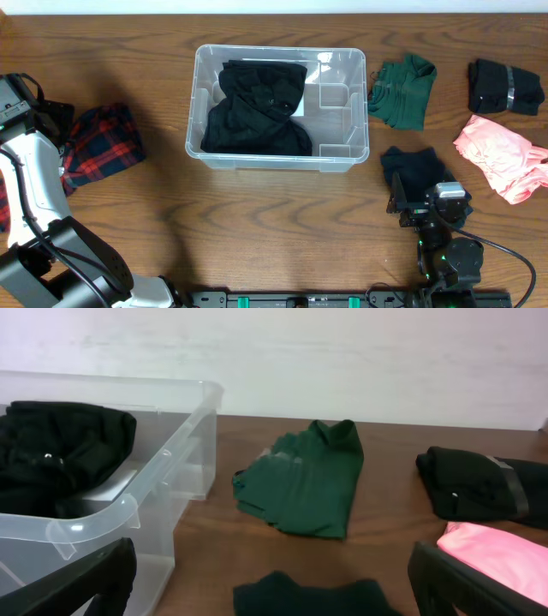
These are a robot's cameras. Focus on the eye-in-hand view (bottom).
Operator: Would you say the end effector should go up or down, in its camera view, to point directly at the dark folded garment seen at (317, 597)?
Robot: down
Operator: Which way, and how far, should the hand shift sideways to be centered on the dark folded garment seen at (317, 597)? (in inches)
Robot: right by 1.6in
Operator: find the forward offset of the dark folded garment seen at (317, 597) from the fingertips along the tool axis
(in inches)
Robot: approx. 4.2in
